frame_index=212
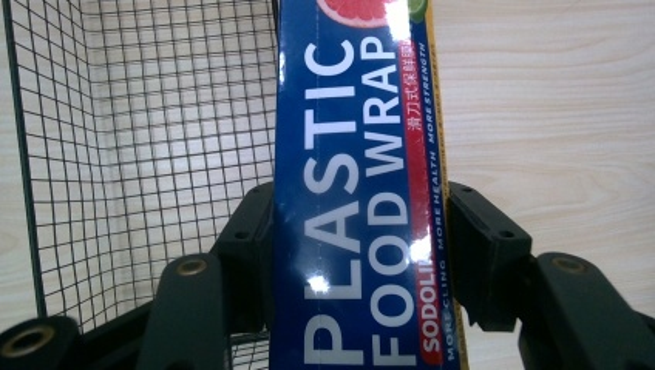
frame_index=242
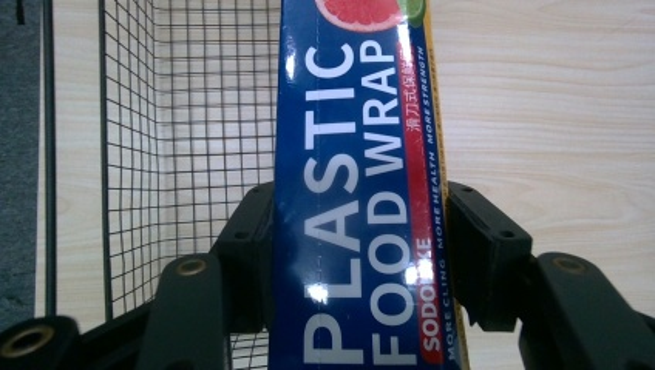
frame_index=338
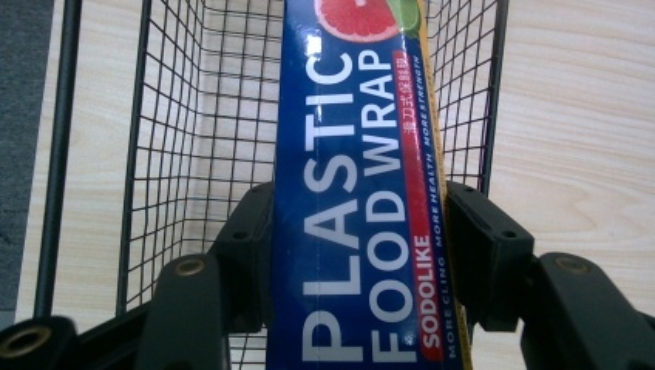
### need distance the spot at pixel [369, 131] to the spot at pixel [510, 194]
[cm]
About 18.9cm, straight-line.

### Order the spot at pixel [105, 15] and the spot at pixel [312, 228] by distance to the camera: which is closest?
The spot at pixel [312, 228] is closest.

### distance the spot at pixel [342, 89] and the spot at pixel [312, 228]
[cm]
My estimate is 3.6cm.

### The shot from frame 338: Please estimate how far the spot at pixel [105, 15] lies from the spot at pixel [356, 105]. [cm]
Somewhere around 20.1cm.

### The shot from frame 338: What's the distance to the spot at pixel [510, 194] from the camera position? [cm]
23.1cm from the camera.

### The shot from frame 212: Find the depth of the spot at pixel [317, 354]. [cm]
The spot at pixel [317, 354] sits about 7.1cm away.

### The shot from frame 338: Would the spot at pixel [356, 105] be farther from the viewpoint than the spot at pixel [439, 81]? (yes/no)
no

